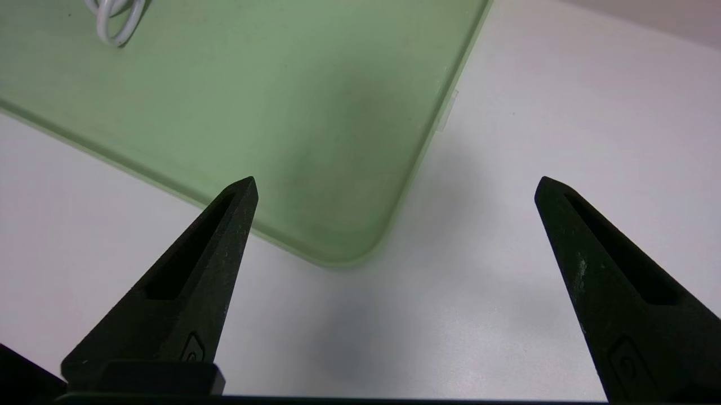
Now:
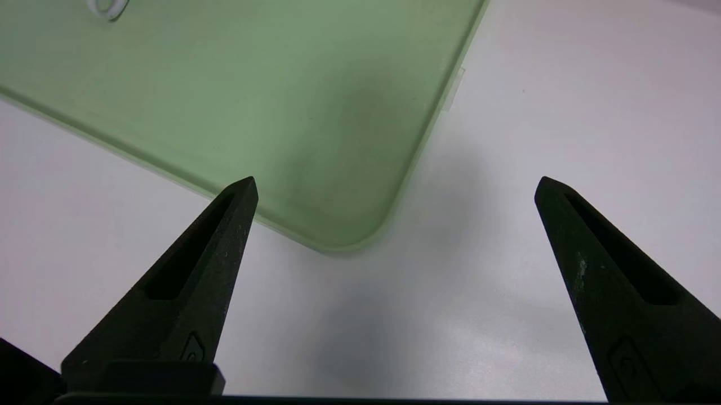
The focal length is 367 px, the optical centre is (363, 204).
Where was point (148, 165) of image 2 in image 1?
[148, 176]
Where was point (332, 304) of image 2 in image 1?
[329, 315]
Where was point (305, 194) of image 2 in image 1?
[304, 207]
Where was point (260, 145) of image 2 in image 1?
[260, 158]
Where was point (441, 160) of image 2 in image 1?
[438, 175]
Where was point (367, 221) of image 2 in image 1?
[365, 235]
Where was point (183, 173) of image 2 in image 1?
[183, 184]
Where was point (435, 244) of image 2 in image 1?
[431, 258]
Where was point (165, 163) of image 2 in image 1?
[165, 174]
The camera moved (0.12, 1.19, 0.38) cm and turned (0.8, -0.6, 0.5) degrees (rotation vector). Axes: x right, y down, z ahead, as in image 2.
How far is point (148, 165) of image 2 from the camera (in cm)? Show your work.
In image 1: (148, 176)
Lens distortion: small
Corrected for the turn = (148, 176) rotated by (-0.8, 0.6, -0.5) degrees = (153, 183)
Disparity in y = 183 - 165 = 18 px
Pixels from centre = 183 - 204 = -21 px
Depth = (focal length * move down - pixels from centre * move ahead) / disparity = (367 * 1.19 - (-21) * 0.38) / 18 = (436.73 - (-7.98)) / 18 = 444.71 / 18 = 24.7 cm
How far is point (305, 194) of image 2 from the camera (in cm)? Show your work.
In image 1: (304, 207)
Lens distortion: small
Corrected for the turn = (304, 207) rotated by (-0.8, 0.6, -0.5) degrees = (308, 213)
Disparity in y = 213 - 194 = 19 px
Pixels from centre = 213 - 204 = 9 px
Depth = (focal length * move down - pixels from centre * move ahead) / disparity = (367 * 1.19 - 9 * 0.38) / 19 = (436.73 - 3.42) / 19 = 433.31 / 19 = 22.8 cm
